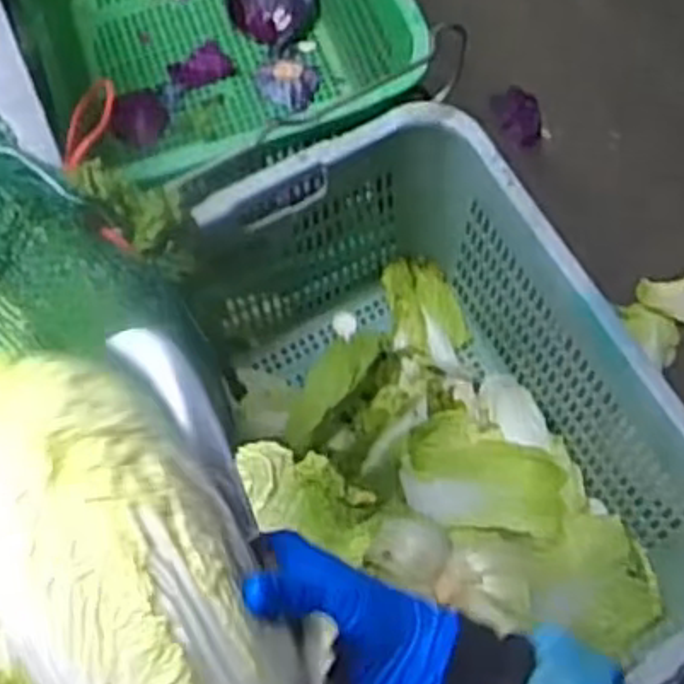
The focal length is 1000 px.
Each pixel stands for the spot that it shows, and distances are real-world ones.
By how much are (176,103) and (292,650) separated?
1.184 metres

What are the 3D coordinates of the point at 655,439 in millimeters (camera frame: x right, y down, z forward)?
(301, 93, 962)

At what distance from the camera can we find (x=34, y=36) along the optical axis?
121.4 cm

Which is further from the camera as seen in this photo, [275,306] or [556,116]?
[556,116]

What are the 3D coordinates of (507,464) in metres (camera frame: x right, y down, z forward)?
(0.188, 0.140, 1.141)

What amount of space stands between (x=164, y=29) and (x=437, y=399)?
0.771m

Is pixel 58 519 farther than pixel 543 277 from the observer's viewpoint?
No

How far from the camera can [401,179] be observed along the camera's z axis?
132.9cm

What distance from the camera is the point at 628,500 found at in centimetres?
106.4

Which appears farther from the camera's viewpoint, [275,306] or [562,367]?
[275,306]

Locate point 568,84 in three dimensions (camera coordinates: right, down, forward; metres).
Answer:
(0.401, -0.455, 1.777)

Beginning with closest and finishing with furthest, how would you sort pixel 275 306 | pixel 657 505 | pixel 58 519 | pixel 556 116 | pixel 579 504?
pixel 58 519 < pixel 657 505 < pixel 579 504 < pixel 275 306 < pixel 556 116

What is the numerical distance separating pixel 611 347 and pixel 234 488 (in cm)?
58.6

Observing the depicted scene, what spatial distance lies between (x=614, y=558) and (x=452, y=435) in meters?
0.227

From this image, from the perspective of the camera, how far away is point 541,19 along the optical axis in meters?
1.795

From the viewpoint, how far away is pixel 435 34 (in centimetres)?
104.9

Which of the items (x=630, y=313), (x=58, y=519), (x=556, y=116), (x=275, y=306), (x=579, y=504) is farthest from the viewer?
(x=556, y=116)

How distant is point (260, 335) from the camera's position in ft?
4.107

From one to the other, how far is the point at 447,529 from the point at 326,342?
0.312 m

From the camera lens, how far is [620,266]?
1777 millimetres

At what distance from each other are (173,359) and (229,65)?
1.133 m

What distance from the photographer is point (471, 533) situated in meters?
1.063

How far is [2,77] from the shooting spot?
89.2cm
